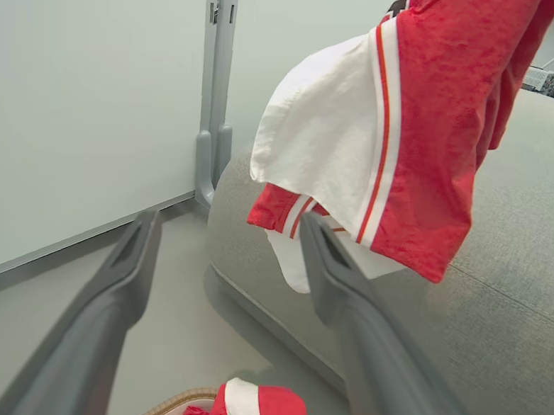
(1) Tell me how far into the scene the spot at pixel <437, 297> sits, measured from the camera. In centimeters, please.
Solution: Approx. 38.3 centimeters
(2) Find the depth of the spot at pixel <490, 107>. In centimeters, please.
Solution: Approx. 23.8 centimeters
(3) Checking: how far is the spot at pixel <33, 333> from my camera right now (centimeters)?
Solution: Approx. 52.6 centimeters
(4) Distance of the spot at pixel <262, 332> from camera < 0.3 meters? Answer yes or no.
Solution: No
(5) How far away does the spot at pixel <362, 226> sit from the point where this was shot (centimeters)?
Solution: Approx. 27.4 centimeters
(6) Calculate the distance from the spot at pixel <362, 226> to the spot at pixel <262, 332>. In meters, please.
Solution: Approx. 0.436 meters
